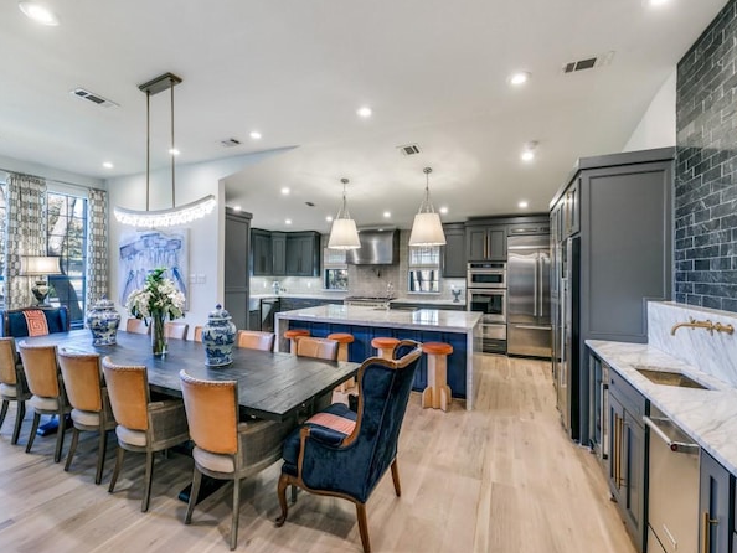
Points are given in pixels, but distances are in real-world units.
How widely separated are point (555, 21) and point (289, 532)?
129 inches

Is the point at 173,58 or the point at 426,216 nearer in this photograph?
the point at 173,58

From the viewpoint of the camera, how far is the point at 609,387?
7.05 ft

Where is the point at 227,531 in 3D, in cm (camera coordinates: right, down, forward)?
(-79, 144, 194)

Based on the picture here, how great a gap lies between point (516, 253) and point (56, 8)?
20.3ft

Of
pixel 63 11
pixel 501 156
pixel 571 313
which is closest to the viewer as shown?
pixel 63 11

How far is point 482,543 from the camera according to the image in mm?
1836

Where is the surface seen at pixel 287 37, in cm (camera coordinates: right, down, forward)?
(-50, -149, 207)

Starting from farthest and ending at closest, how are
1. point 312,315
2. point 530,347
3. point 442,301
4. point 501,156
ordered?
point 442,301
point 530,347
point 312,315
point 501,156

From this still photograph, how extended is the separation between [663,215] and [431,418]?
104 inches

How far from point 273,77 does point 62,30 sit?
124 centimetres

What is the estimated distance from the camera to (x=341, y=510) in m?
2.12

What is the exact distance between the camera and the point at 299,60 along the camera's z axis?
228 centimetres

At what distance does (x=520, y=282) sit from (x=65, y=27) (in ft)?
20.6

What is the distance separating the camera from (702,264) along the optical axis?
6.73 ft

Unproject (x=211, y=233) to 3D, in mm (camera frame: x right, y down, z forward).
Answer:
(-2096, -578, 4515)

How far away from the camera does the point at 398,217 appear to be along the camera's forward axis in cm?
705

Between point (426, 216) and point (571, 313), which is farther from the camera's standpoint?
point (426, 216)

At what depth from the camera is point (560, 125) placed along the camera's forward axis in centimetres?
307

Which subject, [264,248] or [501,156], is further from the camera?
[264,248]

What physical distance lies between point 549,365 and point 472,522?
14.1 ft

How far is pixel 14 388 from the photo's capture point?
9.64 ft

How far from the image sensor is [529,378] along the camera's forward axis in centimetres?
480
